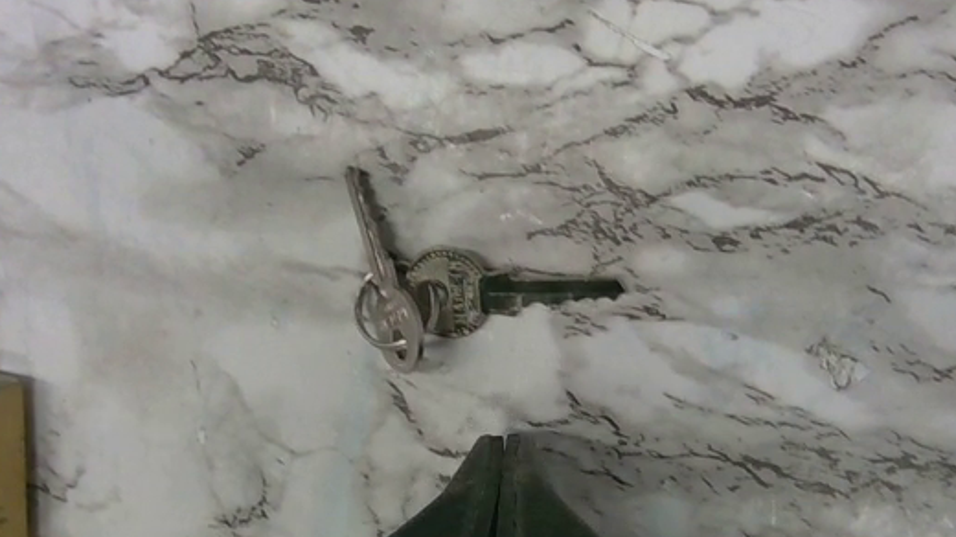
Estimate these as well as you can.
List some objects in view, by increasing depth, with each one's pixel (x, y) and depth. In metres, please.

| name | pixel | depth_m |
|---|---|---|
| silver key | [466, 293] | 0.152 |
| silver metal object | [455, 276] | 0.152 |
| silver key | [386, 313] | 0.155 |

